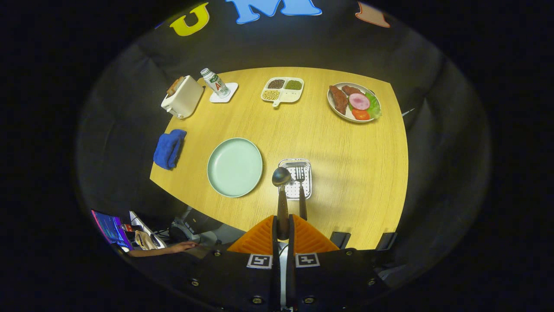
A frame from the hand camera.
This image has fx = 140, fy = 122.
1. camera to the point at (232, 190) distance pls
Around 16.6 in.
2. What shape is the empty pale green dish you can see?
It is round.
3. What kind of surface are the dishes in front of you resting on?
A light wooden table
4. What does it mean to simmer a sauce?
Cook it gently just below boiling
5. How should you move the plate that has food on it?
Grip it by the rim and keep it level so the food doesn't slide off.
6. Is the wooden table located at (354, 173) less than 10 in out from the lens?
No
